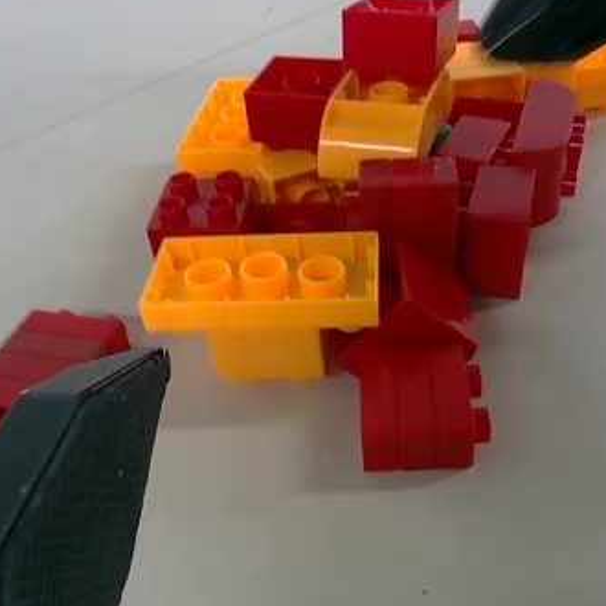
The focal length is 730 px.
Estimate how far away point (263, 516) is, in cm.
17.0
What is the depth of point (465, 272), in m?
0.22
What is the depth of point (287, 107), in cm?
22.3
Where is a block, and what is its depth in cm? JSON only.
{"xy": [397, 35], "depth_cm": 21.7}
